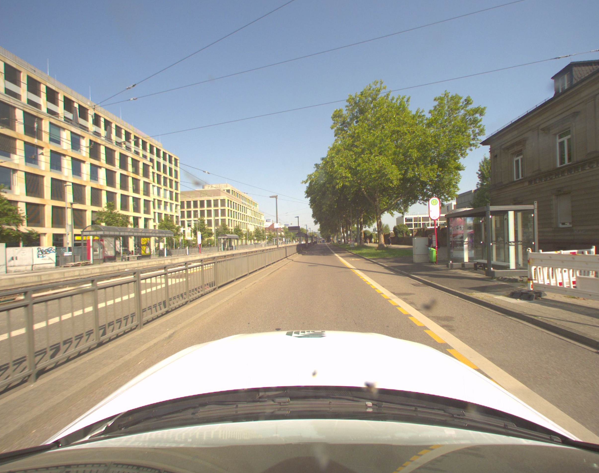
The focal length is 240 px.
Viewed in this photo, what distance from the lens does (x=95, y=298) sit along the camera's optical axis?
20.8 feet

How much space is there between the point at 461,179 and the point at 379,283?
26.1 meters

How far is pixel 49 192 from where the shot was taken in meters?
32.5

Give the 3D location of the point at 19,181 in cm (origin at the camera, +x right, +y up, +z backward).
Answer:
(-3354, 654, -2934)

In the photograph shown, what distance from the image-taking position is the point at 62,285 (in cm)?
1174

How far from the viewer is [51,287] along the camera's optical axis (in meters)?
11.4

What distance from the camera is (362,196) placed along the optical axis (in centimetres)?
3342

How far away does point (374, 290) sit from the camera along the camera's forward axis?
7522mm

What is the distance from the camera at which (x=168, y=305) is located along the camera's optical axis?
15.2 feet

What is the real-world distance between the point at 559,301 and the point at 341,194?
90.5 feet

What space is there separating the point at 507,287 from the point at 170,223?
5104 centimetres

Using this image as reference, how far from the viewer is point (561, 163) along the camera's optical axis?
53.4ft

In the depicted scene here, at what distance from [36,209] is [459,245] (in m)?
45.7

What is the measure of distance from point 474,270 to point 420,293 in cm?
501

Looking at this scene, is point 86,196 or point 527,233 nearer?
point 527,233

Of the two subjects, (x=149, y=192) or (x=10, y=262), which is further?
(x=149, y=192)

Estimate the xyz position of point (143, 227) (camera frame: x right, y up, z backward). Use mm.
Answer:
(-31369, 1652, -48731)

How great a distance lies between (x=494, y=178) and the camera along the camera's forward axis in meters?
21.0

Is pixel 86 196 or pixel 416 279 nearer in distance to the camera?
pixel 416 279

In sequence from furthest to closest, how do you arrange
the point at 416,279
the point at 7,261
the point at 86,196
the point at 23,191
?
the point at 86,196
the point at 23,191
the point at 7,261
the point at 416,279

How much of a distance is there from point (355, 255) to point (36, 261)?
24.1m

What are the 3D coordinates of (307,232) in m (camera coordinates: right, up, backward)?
(1.89, 0.80, -52.26)

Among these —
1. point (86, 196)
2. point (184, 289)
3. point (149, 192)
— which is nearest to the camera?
point (184, 289)
